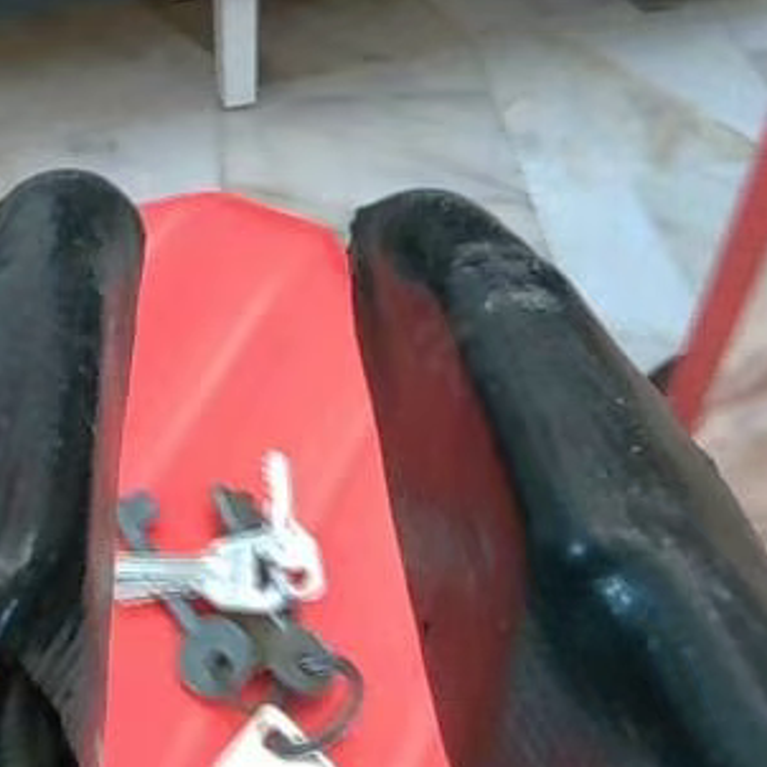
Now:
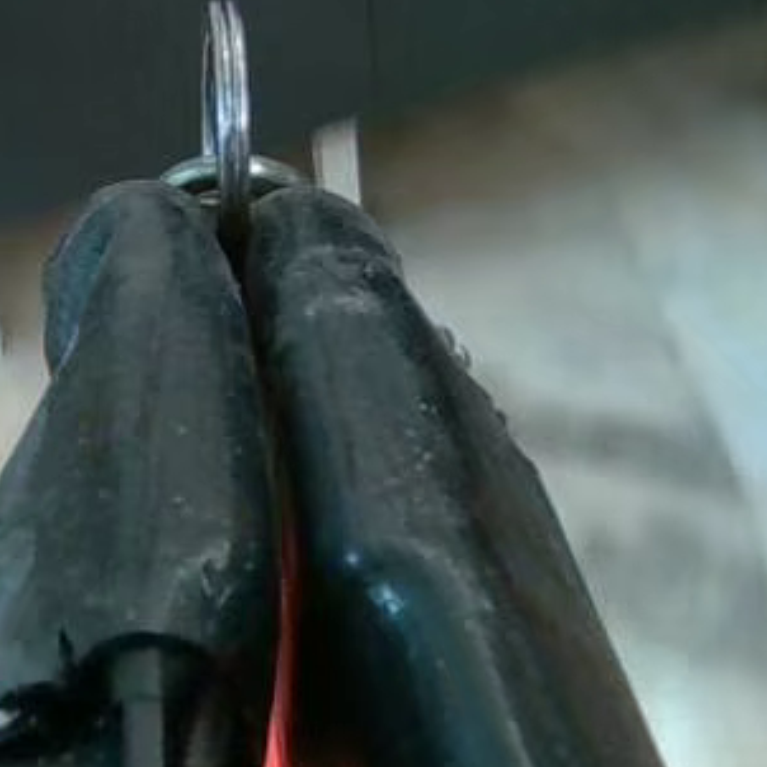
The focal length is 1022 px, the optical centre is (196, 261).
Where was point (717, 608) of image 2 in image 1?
hidden
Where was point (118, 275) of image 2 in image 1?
on the gripper
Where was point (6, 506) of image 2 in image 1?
on the gripper
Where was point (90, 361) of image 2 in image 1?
on the gripper
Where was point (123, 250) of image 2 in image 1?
on the gripper
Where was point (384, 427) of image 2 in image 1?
on the gripper
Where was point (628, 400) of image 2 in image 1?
hidden
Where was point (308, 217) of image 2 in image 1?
on the gripper
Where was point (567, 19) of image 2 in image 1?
out of view
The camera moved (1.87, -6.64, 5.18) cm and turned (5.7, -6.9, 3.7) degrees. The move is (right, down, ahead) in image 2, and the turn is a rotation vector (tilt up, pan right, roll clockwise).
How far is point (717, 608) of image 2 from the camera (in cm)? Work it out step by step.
Same point in image 1: hidden, so can't triangulate
Estimated depth ≈ 74.7 cm
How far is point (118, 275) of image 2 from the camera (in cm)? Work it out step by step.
Same point in image 1: it moves with the camera, so can't triangulate
Estimated depth ≈ 7.3 cm
